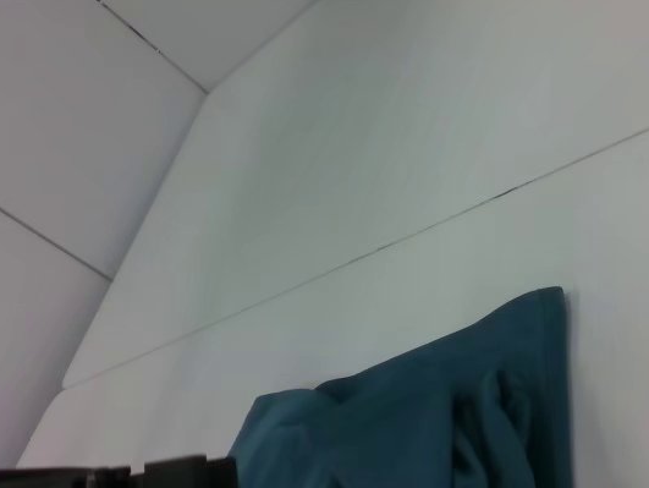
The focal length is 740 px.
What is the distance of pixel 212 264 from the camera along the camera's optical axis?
0.820m

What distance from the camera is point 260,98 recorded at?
1.074 metres

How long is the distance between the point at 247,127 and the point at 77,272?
0.332 metres

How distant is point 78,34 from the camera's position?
46.81 inches

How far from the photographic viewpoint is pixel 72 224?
111.4 cm

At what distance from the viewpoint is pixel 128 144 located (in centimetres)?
120.3

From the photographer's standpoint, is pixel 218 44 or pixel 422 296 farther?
pixel 218 44

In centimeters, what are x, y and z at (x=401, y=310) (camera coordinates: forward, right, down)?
(49.4, 5.2, 4.4)

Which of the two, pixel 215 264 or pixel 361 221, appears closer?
pixel 361 221

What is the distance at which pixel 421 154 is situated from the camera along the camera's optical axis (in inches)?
23.71

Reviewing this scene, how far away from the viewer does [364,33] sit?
0.890 meters

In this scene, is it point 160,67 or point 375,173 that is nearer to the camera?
point 375,173

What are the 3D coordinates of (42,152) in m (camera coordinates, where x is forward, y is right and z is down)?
(1.111, -0.414, -0.134)

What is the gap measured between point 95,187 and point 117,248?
0.325ft

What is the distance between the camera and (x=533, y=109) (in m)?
0.517

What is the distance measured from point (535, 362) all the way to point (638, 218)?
94 millimetres

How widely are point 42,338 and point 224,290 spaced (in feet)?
1.376

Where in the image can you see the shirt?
[435,450]
